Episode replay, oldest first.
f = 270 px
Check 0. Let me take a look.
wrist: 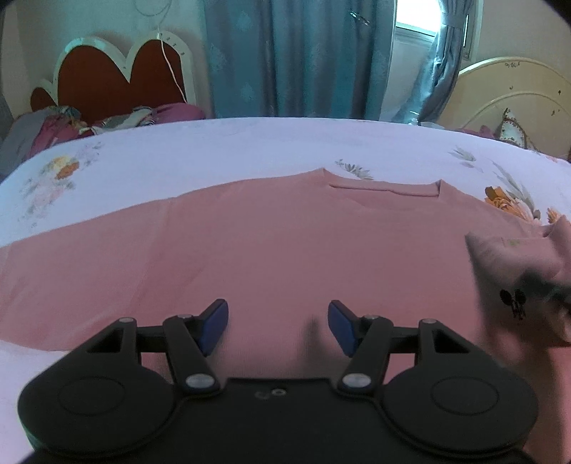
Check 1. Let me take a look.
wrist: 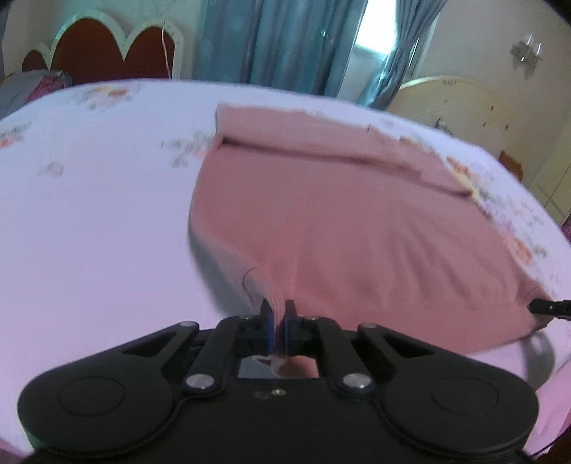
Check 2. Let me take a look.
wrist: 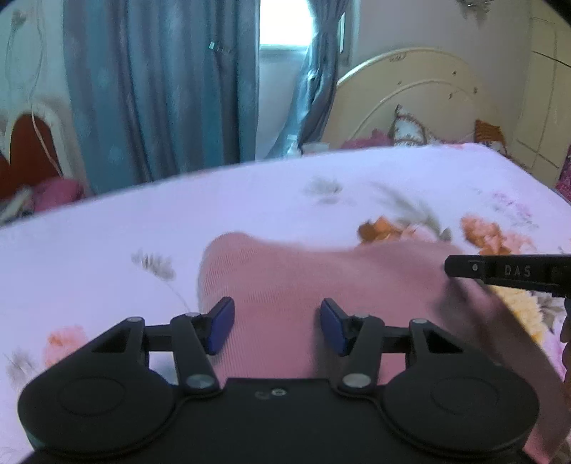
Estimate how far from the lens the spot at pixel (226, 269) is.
approx. 19.0 cm

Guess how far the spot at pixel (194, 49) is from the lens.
approx. 82.2 cm

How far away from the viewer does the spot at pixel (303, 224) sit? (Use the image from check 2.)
approx. 29.6 cm

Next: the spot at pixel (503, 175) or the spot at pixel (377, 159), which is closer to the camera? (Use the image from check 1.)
the spot at pixel (377, 159)

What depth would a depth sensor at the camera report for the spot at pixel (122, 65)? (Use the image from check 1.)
approx. 113.2 cm

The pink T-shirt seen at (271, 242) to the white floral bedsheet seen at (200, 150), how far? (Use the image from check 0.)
approx. 23.1 cm

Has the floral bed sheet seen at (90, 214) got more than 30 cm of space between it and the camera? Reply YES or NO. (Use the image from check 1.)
NO

